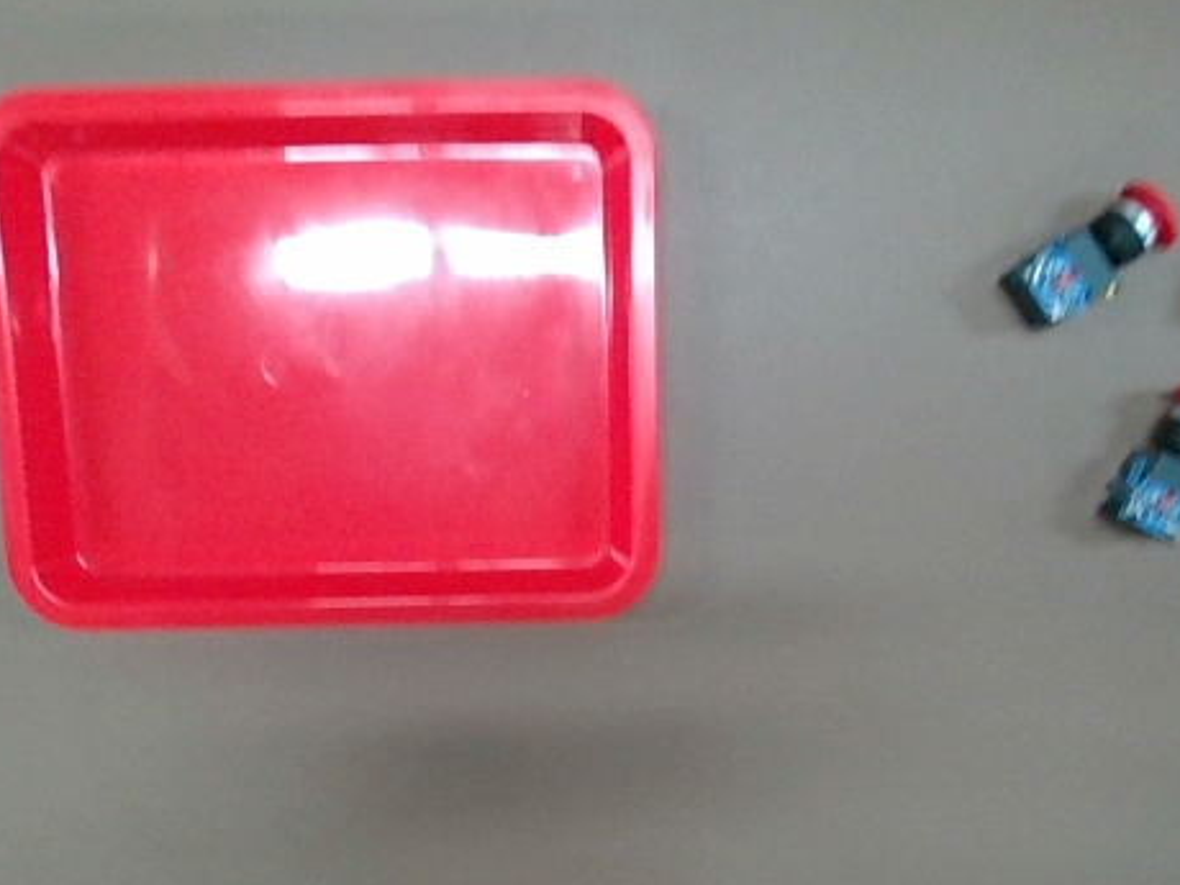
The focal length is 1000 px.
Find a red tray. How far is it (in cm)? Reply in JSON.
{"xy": [321, 337], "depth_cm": 51.1}
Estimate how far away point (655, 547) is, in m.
0.506
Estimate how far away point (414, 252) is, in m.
0.505
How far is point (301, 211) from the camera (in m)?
0.501
